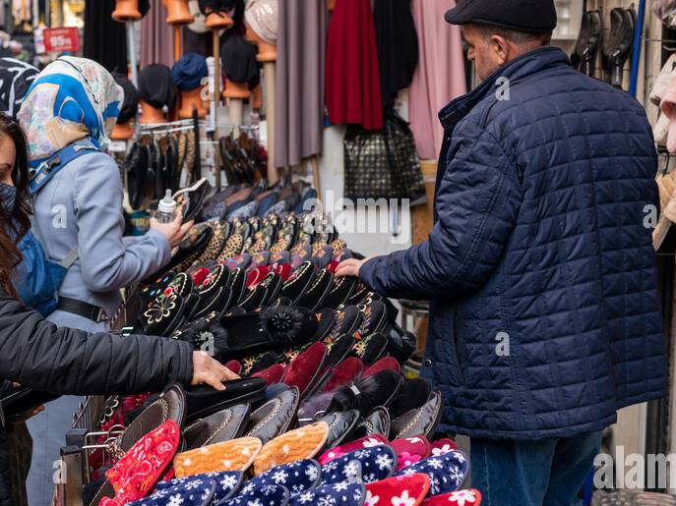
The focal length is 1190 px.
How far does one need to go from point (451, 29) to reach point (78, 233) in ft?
10.4

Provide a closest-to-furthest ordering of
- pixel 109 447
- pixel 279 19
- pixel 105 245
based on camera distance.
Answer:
pixel 109 447, pixel 105 245, pixel 279 19

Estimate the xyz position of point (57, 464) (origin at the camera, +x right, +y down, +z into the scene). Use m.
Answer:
(-0.63, 0.48, 2.68)

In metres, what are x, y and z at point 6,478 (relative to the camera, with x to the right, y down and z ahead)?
(-0.70, 0.48, 2.52)

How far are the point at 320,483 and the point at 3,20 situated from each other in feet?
96.4

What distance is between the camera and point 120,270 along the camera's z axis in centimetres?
351

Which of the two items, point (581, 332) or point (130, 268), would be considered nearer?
point (581, 332)

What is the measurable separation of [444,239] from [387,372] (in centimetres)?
42

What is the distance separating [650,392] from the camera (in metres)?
3.17

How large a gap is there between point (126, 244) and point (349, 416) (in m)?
1.47

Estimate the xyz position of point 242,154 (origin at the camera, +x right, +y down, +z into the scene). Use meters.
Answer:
(-0.51, -0.52, 6.32)

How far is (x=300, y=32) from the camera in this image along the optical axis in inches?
245

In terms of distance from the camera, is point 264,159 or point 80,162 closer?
point 80,162

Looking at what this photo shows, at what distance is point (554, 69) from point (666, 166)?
56.4 inches

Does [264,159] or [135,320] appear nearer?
[135,320]

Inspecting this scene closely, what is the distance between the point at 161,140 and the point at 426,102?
141cm

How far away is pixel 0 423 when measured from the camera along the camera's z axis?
2.58m

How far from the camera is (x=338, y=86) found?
20.2 ft

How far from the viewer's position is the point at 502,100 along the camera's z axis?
3021 millimetres

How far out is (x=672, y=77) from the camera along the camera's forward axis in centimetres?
405

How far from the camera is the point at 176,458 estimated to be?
2353 millimetres

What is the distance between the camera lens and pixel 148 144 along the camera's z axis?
20.5 feet

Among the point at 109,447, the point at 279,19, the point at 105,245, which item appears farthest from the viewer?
the point at 279,19
